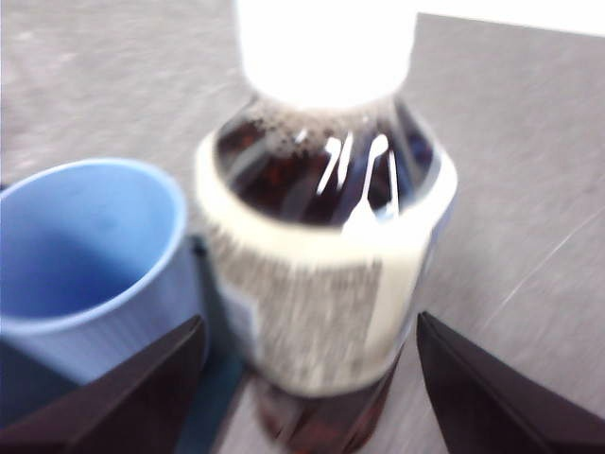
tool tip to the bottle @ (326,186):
55mm
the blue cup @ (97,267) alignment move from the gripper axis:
Left 110mm, down 28mm
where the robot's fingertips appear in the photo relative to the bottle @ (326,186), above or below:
Below
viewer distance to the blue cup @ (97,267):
221mm
